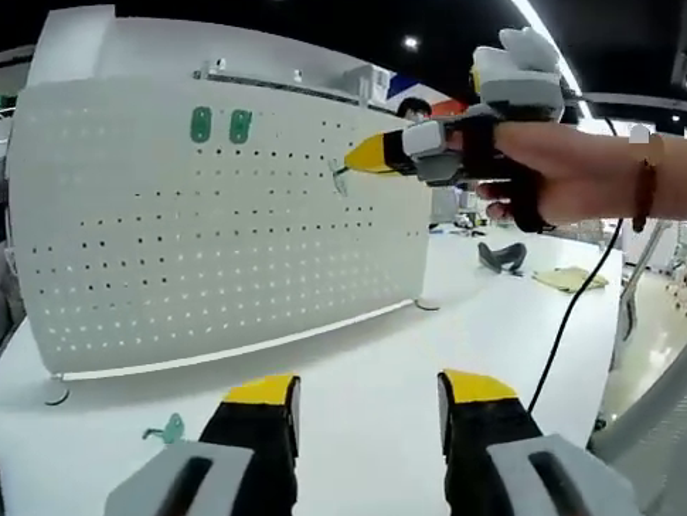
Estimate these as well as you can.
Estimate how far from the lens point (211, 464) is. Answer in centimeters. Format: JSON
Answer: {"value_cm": 5.2}
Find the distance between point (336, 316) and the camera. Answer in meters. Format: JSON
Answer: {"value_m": 0.514}
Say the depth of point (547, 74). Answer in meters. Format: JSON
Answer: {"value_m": 0.146}
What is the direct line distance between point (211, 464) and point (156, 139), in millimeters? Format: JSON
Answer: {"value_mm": 350}
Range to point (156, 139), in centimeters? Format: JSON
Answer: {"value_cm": 28.2}
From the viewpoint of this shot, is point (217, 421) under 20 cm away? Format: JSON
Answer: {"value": true}
